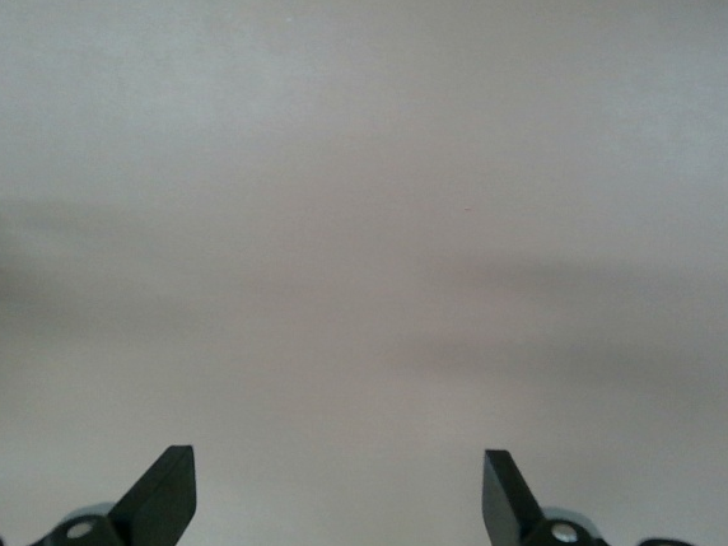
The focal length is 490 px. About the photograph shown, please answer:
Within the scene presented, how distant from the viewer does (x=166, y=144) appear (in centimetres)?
49.5

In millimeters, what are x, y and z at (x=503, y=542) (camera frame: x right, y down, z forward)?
(36, 69, 124)

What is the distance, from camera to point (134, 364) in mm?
557

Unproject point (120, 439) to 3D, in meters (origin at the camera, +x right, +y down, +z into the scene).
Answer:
(-0.289, 0.198, 0.584)

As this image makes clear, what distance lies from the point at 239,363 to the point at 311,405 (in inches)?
3.64

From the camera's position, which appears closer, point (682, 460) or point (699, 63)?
point (699, 63)

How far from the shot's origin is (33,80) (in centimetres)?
48.8

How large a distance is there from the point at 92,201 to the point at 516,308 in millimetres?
454

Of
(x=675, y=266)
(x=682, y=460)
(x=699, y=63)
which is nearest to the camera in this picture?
(x=699, y=63)

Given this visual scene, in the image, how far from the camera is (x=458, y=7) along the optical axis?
445mm

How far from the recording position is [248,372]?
1.804ft

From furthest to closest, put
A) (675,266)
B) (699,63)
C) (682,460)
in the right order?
1. (682,460)
2. (675,266)
3. (699,63)

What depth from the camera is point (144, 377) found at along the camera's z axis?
56.1cm

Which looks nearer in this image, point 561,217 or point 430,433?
point 561,217

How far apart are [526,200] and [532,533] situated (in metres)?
0.419

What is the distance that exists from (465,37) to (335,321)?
305 mm

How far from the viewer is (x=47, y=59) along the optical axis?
48.2 centimetres

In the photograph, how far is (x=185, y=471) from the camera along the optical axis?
0.459 ft

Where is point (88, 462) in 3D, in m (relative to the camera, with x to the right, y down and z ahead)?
(-0.333, 0.229, 0.595)

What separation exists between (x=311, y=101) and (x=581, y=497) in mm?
530

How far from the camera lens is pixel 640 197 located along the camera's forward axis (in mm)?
474

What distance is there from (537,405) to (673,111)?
325 mm

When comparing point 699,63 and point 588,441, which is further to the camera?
point 588,441
